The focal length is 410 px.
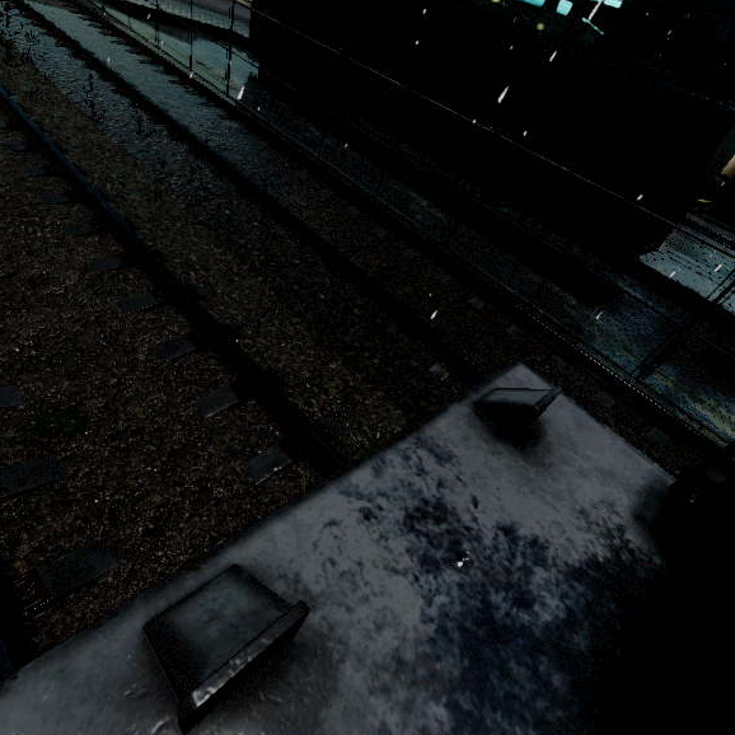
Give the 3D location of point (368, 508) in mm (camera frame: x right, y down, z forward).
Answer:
(3, 542, 1550)

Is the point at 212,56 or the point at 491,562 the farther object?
the point at 212,56

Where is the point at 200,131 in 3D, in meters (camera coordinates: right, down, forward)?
(-3.44, -4.83, 8.49)

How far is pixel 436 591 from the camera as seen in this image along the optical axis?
139 cm

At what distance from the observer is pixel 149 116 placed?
26.8 ft

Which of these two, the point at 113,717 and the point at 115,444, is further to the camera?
the point at 115,444

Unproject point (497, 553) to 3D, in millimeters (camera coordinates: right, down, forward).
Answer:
(509, 730, 1571)

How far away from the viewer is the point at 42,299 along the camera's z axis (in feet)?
12.6

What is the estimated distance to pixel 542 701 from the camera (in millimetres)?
1234

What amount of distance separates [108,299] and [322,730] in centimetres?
424

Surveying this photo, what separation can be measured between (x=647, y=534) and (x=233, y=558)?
185cm

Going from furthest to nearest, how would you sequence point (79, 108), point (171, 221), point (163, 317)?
point (79, 108)
point (171, 221)
point (163, 317)

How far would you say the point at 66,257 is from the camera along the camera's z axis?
4.36 metres

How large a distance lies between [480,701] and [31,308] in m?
4.47

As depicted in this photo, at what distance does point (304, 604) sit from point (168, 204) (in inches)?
255

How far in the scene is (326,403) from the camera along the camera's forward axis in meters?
3.94

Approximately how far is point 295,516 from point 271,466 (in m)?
1.86

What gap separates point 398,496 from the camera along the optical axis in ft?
5.35

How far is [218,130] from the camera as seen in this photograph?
890cm

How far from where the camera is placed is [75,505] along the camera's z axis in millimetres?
2613

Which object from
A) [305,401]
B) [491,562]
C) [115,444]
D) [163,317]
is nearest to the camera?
[491,562]

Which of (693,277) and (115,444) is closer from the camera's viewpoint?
(115,444)

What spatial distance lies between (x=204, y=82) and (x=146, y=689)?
576 inches
